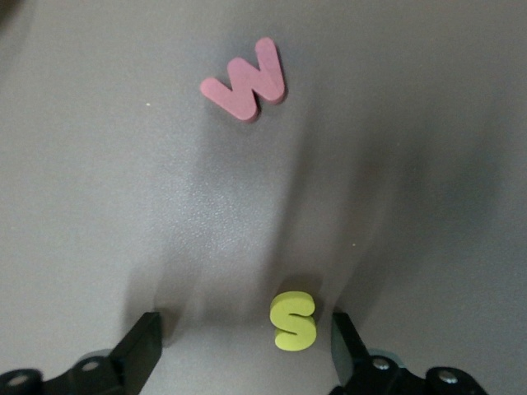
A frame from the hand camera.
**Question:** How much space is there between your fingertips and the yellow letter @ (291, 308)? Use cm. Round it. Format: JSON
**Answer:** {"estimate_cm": 4}

